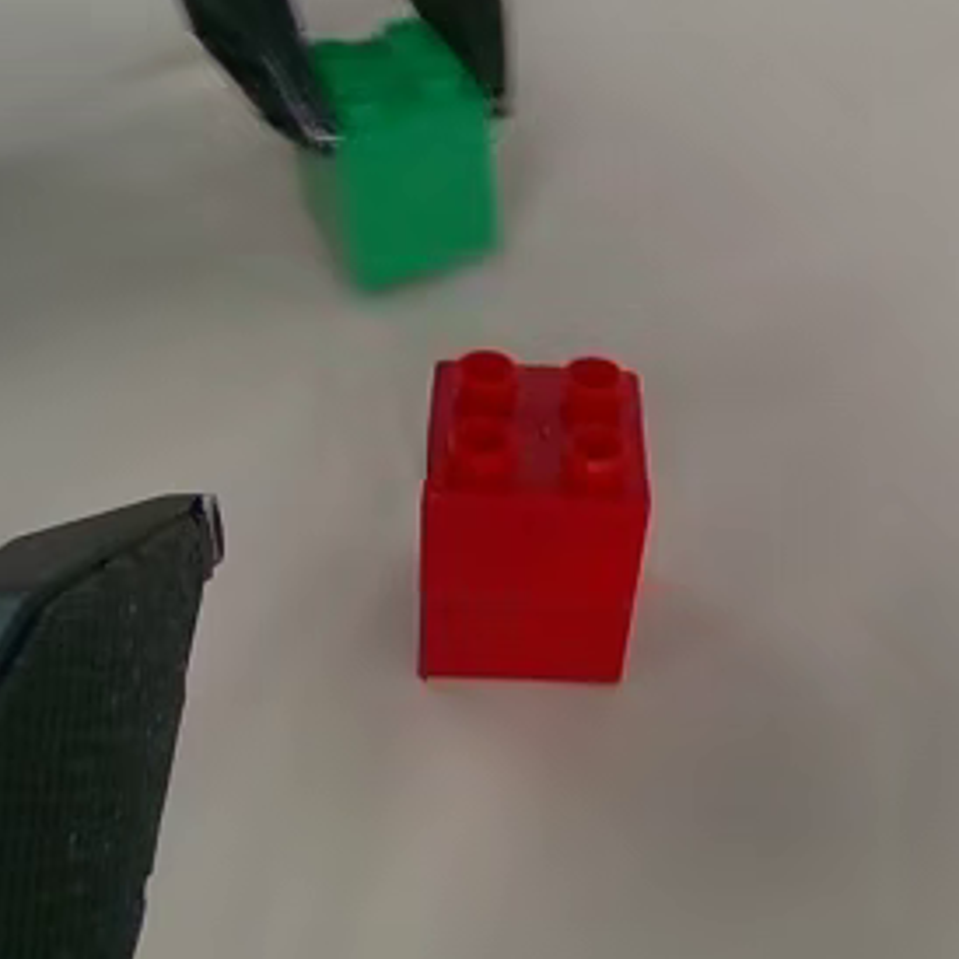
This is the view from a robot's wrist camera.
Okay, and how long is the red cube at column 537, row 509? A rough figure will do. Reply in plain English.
The estimated length of the red cube at column 537, row 509 is 5 centimetres.

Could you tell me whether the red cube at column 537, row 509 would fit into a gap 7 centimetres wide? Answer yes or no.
Yes.

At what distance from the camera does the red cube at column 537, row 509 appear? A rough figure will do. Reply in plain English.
The z-distance from the camera to the red cube at column 537, row 509 is 19 centimetres.

